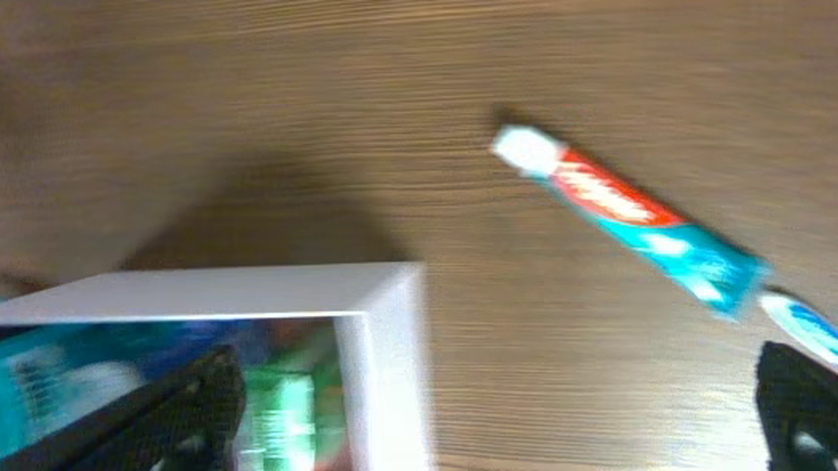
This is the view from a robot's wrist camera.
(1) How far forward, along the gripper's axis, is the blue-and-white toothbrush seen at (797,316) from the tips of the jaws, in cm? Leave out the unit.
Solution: 13.8
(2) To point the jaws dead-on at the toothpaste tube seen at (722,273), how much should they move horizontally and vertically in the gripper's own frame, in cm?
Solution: right: 11.4, down: 7.3
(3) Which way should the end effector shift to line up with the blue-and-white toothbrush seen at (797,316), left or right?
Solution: right
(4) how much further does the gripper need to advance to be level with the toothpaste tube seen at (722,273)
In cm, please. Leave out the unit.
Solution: 14.1
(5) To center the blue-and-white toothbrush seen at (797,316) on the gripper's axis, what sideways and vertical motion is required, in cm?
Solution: right: 15.5, down: 9.7
